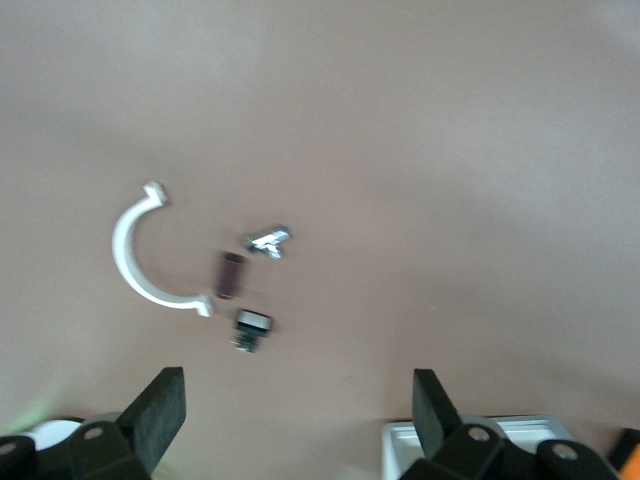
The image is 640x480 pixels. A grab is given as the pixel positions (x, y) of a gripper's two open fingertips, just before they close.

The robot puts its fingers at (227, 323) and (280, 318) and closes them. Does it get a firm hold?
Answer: Yes

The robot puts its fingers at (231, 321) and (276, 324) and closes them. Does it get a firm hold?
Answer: Yes

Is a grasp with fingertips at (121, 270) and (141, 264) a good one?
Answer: Yes

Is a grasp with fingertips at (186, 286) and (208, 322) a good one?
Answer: Yes

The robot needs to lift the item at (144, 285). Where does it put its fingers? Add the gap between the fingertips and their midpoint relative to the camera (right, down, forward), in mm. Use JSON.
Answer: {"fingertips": [[115, 273], [148, 261]], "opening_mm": 53, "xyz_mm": [-274, 33, 553]}

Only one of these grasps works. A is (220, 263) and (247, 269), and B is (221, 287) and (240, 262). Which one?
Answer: A

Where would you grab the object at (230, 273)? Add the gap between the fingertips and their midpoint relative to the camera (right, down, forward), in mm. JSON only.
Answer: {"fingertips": [[213, 269], [247, 280]], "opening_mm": 49, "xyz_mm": [-133, 44, 558]}

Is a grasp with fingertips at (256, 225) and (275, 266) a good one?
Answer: Yes

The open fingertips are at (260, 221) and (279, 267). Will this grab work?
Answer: Yes

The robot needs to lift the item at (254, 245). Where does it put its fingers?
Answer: [[262, 225], [278, 263]]

